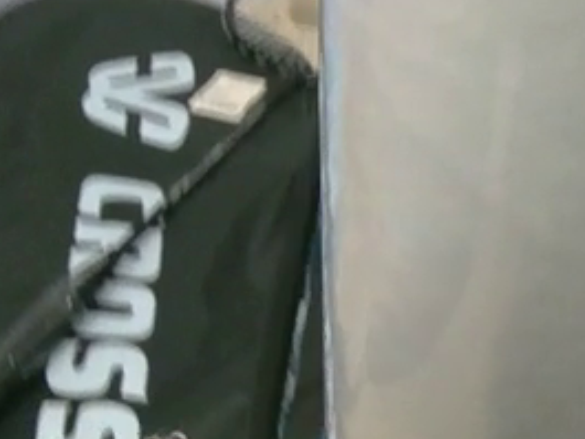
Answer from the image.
distance from camera to pixel (398, 424)?
(a) 33 inches (b) 5 inches (c) 18 inches (d) 10 inches
Answer: b
Can you tell how much farther the camera is from pixel (69, 62) than from pixel (511, 384)?
(a) 23 inches (b) 40 inches
Answer: a
How far from pixel (67, 95) is pixel (398, 424)?
(a) 5 inches (b) 45 inches (c) 11 inches (d) 22 inches
Answer: d
Estimate the camera's range to pixel (67, 95).
(a) 49 inches (b) 90 inches (c) 167 inches (d) 26 inches
Answer: d
depth of pixel (488, 215)
(a) 4 inches (b) 8 inches (c) 13 inches (d) 2 inches
Answer: a
From this vantage point, how far off is pixel (522, 84)?
(a) 4 inches (b) 2 inches
Answer: a
